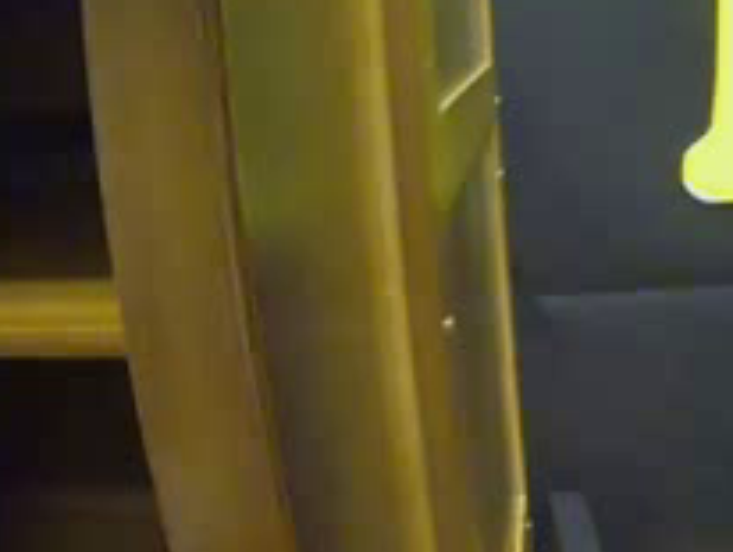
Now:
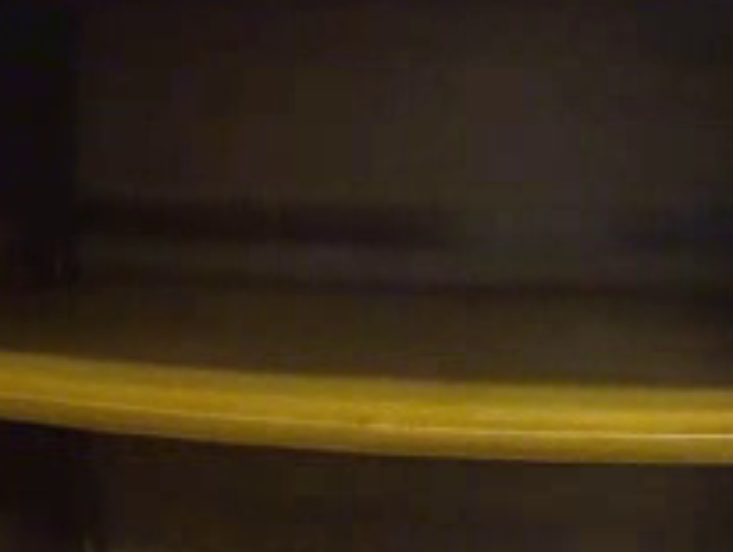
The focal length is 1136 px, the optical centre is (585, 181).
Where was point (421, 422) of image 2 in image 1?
out of view
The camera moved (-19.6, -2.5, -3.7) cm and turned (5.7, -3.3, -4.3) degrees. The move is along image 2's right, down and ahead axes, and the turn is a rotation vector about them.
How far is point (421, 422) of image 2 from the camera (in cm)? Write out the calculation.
In image 1: out of view, so can't triangulate
Depth by eye ≈ 46.6 cm
